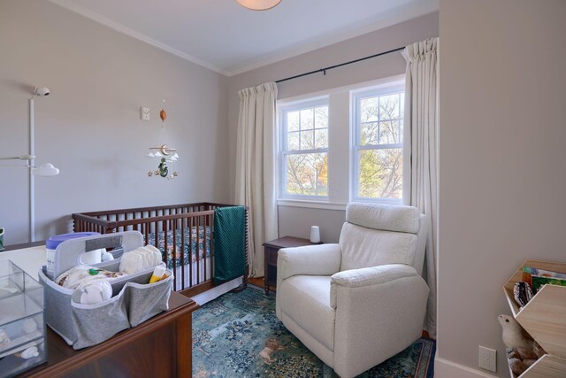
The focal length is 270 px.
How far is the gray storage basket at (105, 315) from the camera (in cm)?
64.9
